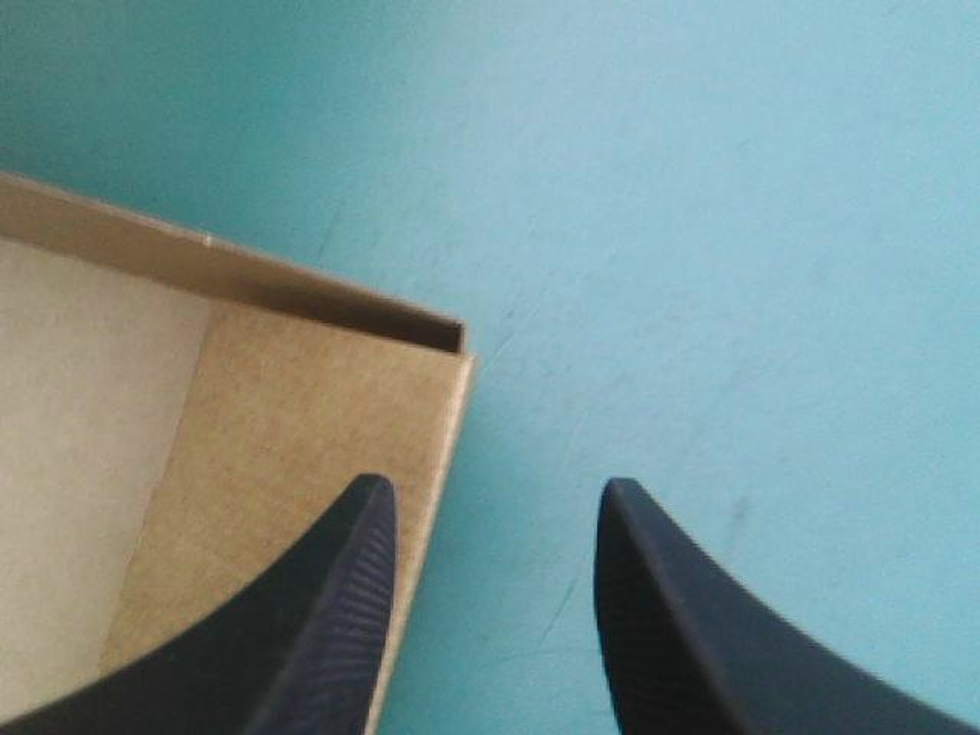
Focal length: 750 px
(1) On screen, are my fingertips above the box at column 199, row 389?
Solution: no
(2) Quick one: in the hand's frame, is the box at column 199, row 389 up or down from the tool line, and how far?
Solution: down: 4.8 cm
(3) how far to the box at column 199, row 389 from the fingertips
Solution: 19.7 cm
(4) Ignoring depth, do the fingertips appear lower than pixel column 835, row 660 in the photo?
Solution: no
